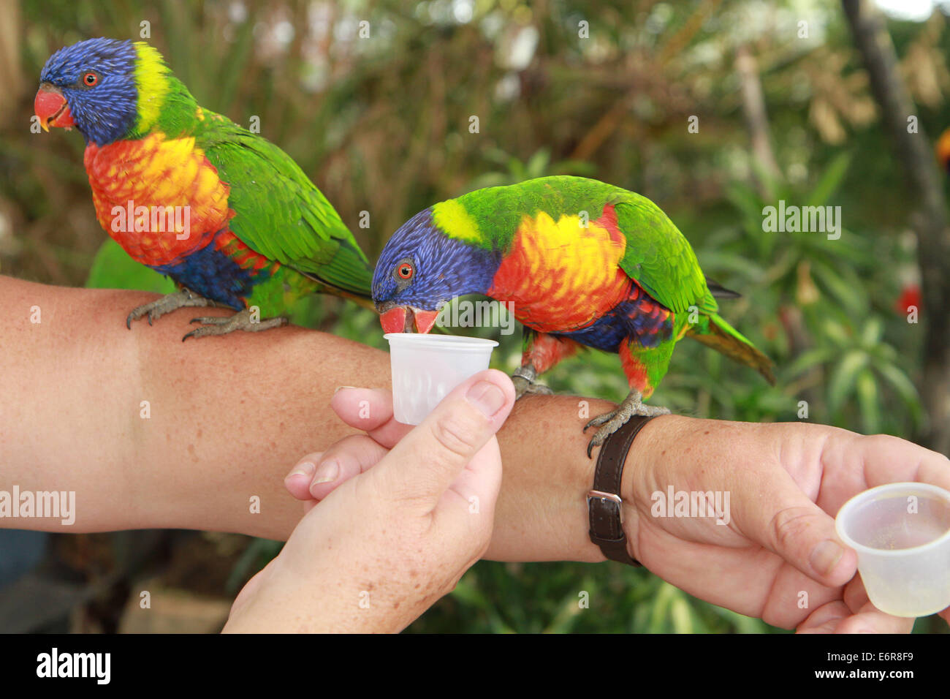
Give me the range from the camera to the wristwatch seen at x=610, y=493. [metres] 0.417
Give me the range from the camera to the small plastic cup seen at x=431, y=369. [metres] 0.345
Give me the range from the camera to the second rainbow lorikeet seen at x=563, y=278. [metres] 0.394
